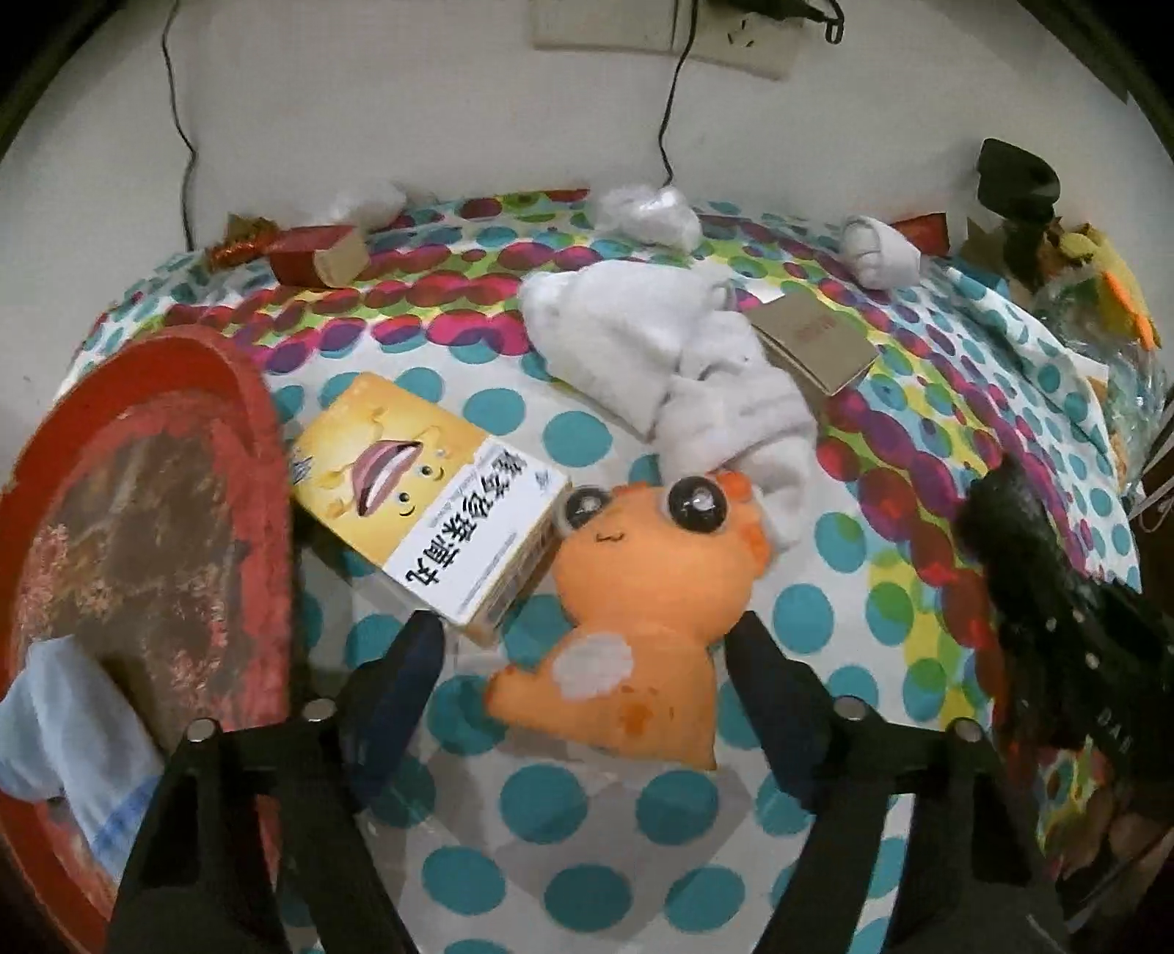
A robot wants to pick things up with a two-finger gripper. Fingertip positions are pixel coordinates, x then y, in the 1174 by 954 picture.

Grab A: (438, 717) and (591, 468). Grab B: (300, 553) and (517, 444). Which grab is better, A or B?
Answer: A

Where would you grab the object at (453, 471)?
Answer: [[625, 434], [814, 514]]

